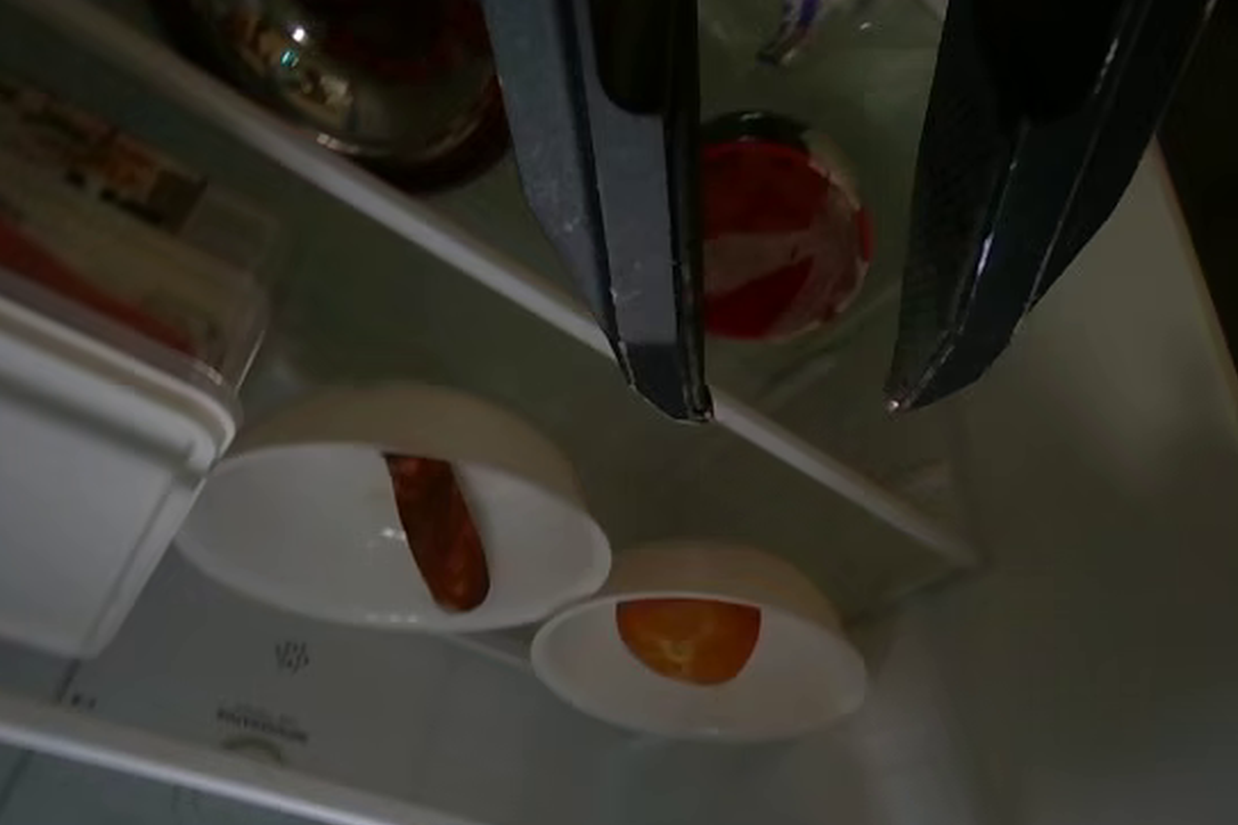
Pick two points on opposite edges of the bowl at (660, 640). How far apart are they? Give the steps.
Physical size ≈ 15.9 cm
Endpoints: (534, 640), (846, 640)
Size in pixels = 846 - 534 = 312 px
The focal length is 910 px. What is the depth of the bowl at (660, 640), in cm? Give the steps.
Distance = focal length × physical size / size in pixels = 910 × 15.9 / 312 = 46.4 cm
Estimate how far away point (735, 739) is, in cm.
51.0
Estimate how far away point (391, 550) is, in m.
0.413
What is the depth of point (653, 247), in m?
0.076
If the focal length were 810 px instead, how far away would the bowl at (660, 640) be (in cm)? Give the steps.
Distance = focal length × physical size / size in pixels = 810 × 15.9 / 312 = 41.3 cm
